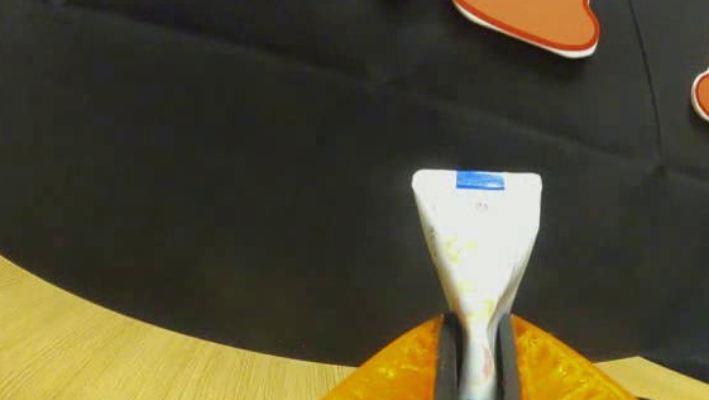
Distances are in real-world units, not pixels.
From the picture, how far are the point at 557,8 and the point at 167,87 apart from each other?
369 mm

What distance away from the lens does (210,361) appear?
40.2 cm

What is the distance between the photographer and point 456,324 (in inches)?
4.92

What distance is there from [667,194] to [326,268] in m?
0.404

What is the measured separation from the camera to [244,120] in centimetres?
33.2

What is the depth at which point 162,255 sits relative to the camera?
1.216 feet

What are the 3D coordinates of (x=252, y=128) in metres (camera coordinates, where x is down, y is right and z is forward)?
(-0.065, -0.090, 0.335)

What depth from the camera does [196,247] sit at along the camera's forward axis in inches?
14.53

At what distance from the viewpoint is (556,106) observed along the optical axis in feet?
1.119

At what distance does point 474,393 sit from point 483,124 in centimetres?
29.6

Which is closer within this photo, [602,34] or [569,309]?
[602,34]

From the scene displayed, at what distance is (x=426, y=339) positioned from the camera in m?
0.123

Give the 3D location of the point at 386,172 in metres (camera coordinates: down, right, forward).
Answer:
(-0.027, 0.028, 0.354)

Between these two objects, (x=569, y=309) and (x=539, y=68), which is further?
(x=569, y=309)

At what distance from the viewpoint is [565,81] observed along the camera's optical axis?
1.089 ft

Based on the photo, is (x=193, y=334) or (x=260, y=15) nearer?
(x=260, y=15)

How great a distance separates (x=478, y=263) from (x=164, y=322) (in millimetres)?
400

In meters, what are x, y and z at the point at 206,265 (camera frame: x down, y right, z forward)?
(0.074, -0.148, 0.377)

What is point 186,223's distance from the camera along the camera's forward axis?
36.0 cm

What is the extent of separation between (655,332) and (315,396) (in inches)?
19.26

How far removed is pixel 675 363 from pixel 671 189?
1.277ft
